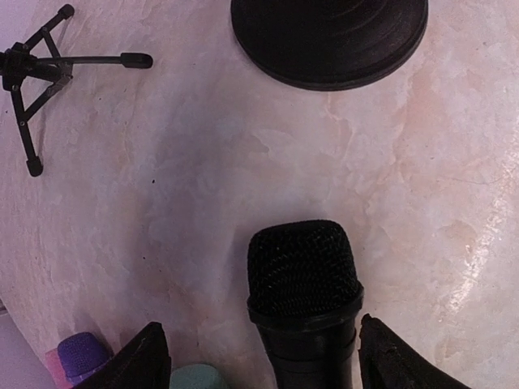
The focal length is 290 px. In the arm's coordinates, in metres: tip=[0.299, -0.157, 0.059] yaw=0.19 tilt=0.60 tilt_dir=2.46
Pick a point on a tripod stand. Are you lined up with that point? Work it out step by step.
Tripod stand: at (29, 68)
Spot straight below the gripper: (272, 327)
Gap right in the image ~ -0.194 m
Gap up in the image ~ 0.156 m
Image right, in the arm's axes = (cos(yaw), sin(yaw)) = (cos(0.19), sin(0.19)) = (0.982, 0.189)
Image up, in the arm's axes = (-sin(yaw), cos(yaw)) = (-0.189, 0.982)
Move = gap right * image right + gap up * image up = -0.194 * (0.982, 0.189) + 0.156 * (-0.189, 0.982) = (-0.220, 0.117) m
New position = tip + move = (0.299, -0.157) + (-0.220, 0.117) = (0.079, -0.040) m
Length of the move = sqrt((-0.220)**2 + 0.117**2) = 0.249 m
Lined up (within 0.02 m)? 0.249 >= 0.02, so no
